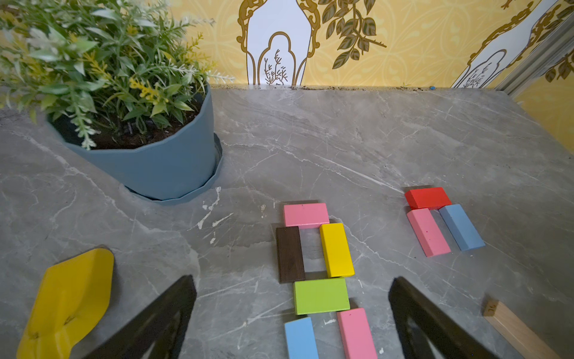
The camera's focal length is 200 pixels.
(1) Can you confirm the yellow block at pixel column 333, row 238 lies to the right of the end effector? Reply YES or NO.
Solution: YES
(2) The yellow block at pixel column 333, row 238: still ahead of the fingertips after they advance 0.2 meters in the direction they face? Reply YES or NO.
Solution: NO
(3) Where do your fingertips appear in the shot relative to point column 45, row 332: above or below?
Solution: The fingertips appear above point column 45, row 332 in the shot.
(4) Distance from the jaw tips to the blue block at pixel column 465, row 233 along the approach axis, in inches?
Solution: Roughly 6.0 inches.
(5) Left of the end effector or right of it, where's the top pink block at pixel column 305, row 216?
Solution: Right, no doubt.
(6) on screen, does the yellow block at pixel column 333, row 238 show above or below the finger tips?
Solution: The yellow block at pixel column 333, row 238 appears above the finger tips in the 2D image.
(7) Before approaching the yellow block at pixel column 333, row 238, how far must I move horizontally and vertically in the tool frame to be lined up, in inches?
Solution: To line the gripper up with the yellow block at pixel column 333, row 238 in its own frame, it should move 2.3 inches to the right and 3.9 inches down.
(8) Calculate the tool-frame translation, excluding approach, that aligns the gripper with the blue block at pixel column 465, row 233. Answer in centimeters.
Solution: The in-plane displacement from the gripper axis to the blue block at pixel column 465, row 233 amounts to 24.8 centimeters to the right and 11.0 centimeters down.
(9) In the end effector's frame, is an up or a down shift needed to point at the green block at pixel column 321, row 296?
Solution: To aim directly at the green block at pixel column 321, row 296, the end effector must shift, in its own frame, down.
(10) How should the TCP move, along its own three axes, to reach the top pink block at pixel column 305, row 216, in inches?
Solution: It's 0.9 inches to the right, 3.2 inches down and 6.1 inches forward.
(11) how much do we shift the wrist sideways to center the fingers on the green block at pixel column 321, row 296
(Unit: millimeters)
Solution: About 37 millimeters to the right, I think.
